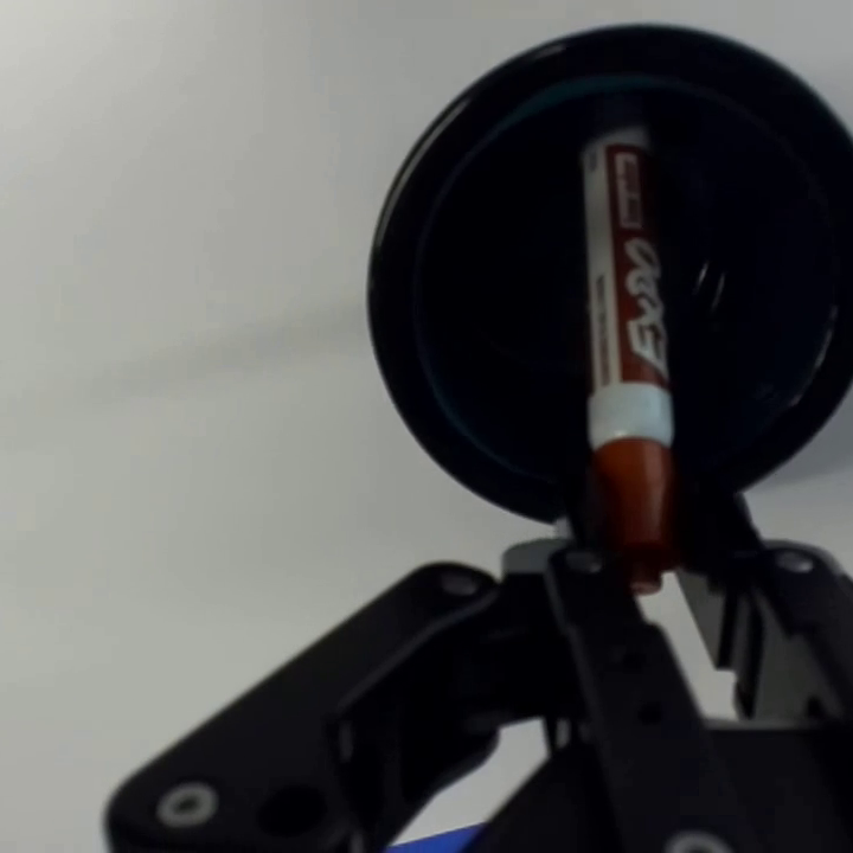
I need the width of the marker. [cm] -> Probably around 1.5 centimeters.
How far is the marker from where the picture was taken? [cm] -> About 17.0 centimeters from the camera.
